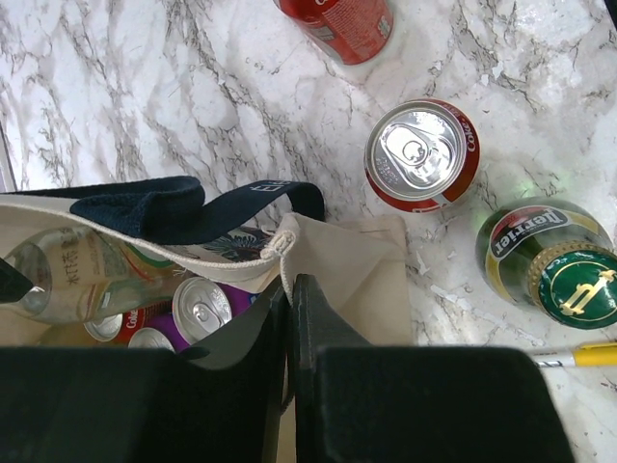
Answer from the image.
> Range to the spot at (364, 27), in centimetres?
Maybe 27.4 centimetres.
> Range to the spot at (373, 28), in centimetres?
Maybe 28.2 centimetres.
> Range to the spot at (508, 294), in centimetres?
Maybe 18.4 centimetres.
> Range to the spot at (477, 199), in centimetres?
Maybe 29.7 centimetres.
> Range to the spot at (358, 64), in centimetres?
Maybe 33.1 centimetres.
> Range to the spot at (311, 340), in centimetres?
Maybe 8.2 centimetres.
